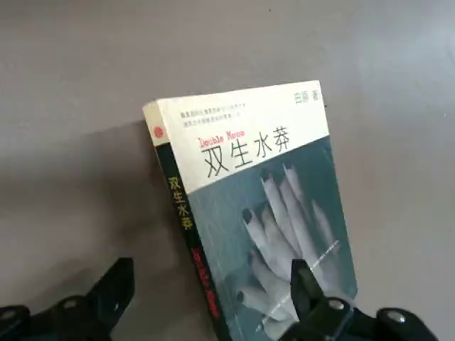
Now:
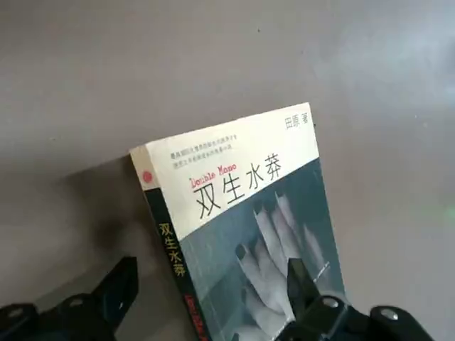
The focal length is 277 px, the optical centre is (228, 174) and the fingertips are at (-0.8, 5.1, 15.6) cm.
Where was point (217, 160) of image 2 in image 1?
[226, 125]
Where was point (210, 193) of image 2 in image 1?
[218, 155]
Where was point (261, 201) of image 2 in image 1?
[269, 170]
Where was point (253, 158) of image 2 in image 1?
[261, 128]
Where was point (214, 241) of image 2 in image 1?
[221, 201]
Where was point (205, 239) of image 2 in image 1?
[212, 196]
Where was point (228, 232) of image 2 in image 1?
[235, 194]
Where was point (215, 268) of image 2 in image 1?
[222, 226]
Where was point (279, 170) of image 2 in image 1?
[287, 143]
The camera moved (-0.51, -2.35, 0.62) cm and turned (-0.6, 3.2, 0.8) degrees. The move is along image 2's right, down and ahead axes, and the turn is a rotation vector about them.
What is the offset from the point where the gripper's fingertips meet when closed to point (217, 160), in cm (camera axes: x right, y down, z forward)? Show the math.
Match in image 1: (226, 125)
Lens distortion: small
Corrected for the turn = (226, 125) rotated by (0.6, -3.2, -0.8) degrees = (210, 122)
Shift in y = 122 - 160 = -38 px
Pixels from centre = 122 - 174 = -52 px
Depth = (focal length · move down - pixels from centre · move ahead) / shift = (277 · (-2.35) - (-52) · 0.62) / (-38) = (-650.95 - (-32.24)) / (-38) = -618.71 / (-38) = 16.3 cm
Right of the camera = (x - centre x) · depth / focal length = (217 - 228) · 16.3 / 277 = -0.6 cm
Down from the camera = (y - centre y) · depth / focal length = (160 - 174) · 16.3 / 277 = -0.8 cm
From the fingertips = (right, down, depth) - fingertips = (-0.6, -0.8, 16.3) - (-0.8, 5.1, 15.6) = (0.2, -5.9, 0.7) cm
Is that point where the fingertips would close? no
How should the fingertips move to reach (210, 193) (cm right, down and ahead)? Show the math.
Match in image 1: (218, 155)
Lens distortion: small
Corrected for the turn = (218, 155) rotated by (0.6, -3.2, -0.8) degrees = (202, 152)
Shift in y = 152 - 193 = -41 px
Pixels from centre = 152 - 174 = -22 px
Depth = (focal length · move down - pixels from centre · move ahead) / shift = (277 · (-2.35) - (-22) · 0.62) / (-41) = (-650.95 - (-13.64)) / (-41) = -637.31 / (-41) = 15.5 cm
Right of the camera = (x - centre x) · depth / focal length = (210 - 228) · 15.5 / 277 = -1.0 cm
Down from the camera = (y - centre y) · depth / focal length = (193 - 174) · 15.5 / 277 = 1.1 cm
From the fingertips = (right, down, depth) - fingertips = (-1.0, 1.1, 15.5) - (-0.8, 5.1, 15.6) = (-0.2, -4.0, -0.1) cm
Is that point where the fingertips would close? no
